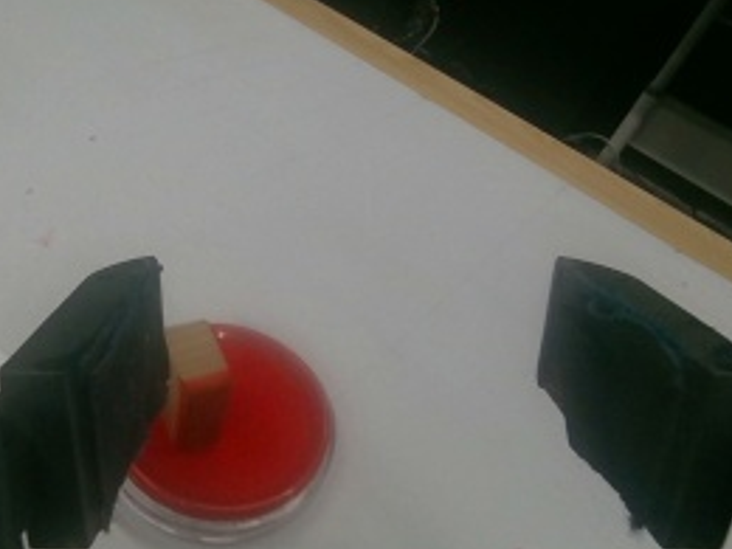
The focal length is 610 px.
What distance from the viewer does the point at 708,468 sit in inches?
2.89

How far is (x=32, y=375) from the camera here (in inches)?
2.43

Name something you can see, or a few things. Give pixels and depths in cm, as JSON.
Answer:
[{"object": "stamp", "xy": [204, 378], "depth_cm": 17.2}, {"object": "dish", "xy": [280, 443], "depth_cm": 20.3}]

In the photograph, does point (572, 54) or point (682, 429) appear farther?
point (572, 54)

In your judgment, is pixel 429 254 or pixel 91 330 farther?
pixel 429 254

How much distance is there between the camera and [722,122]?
58.09 inches

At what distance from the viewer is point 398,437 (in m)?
0.24

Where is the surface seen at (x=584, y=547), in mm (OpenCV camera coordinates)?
(79, 100, 231)

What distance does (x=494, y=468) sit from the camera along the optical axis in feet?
0.80

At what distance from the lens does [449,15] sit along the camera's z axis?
1.82 m

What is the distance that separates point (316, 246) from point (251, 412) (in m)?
0.12

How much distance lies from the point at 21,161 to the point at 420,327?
0.677ft

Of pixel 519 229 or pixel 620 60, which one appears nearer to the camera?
pixel 519 229

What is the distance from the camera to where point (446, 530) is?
217 mm

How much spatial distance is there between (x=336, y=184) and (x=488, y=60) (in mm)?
1600

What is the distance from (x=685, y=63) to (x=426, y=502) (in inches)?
60.43

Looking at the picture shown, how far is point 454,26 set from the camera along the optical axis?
5.986ft

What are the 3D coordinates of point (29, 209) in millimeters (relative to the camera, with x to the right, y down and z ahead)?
(-151, -29, 260)
